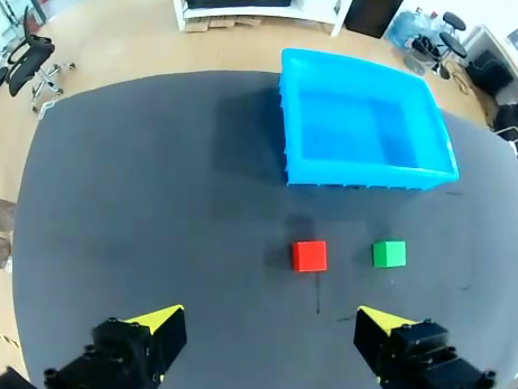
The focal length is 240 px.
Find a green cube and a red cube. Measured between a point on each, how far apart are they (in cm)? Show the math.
Green cube: at (389, 253), depth ≈ 24.3 cm
Red cube: at (308, 253), depth ≈ 23.4 cm
Offset across the image ≈ 9.7 cm
Depth offset = 24.3 - 23.4 = 0.9 cm
Total distance = sqrt(offset across the image^2 + depth offset^2) = sqrt(9.7^2 + 0.9^2) = 9.7 cm
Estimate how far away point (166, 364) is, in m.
0.080
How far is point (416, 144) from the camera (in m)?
0.298
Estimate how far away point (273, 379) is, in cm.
23.3
